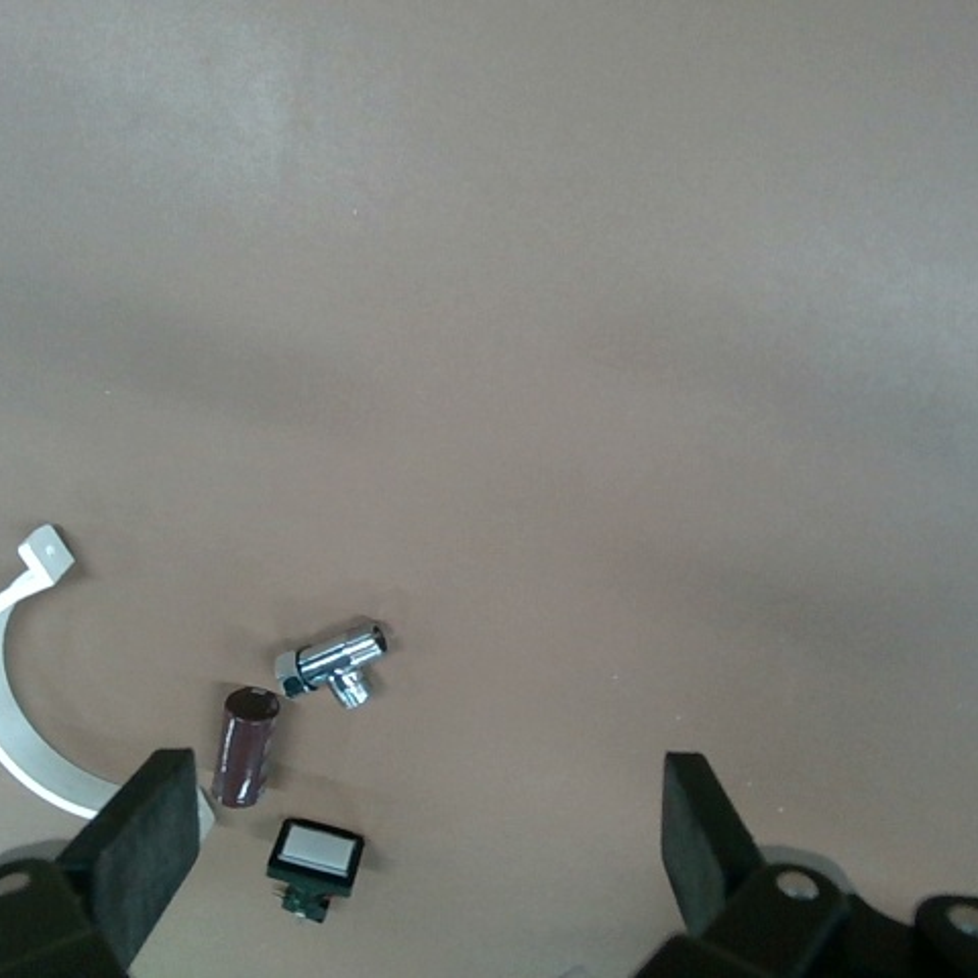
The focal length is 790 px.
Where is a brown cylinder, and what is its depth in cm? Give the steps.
Location: (245, 744)
Opposite edges: (228, 807), (258, 686)
Size in pixels = √((258 - 228)² + (807 - 686)²) = 125 px
Physical size ≈ 6.9 cm
Distance from the camera = focal length · physical size / size in pixels = 790 · 6.9 / 125 = 43.6 cm
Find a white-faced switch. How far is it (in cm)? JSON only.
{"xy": [314, 858], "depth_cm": 44.8}
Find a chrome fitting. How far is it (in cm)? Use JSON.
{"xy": [335, 661], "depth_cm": 41.0}
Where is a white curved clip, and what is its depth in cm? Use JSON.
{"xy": [7, 695], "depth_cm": 45.3}
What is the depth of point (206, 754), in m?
0.460
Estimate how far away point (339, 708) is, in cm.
44.2
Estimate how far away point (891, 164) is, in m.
0.334
